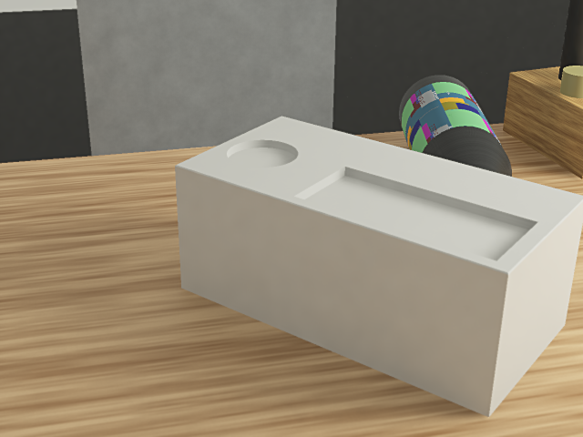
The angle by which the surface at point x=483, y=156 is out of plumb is 65 degrees.
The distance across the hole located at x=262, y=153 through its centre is 0.03 m.
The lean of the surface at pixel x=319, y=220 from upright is 0 degrees.
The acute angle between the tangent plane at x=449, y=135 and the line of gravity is 66 degrees.
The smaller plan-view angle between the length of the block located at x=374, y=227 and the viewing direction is 54 degrees.
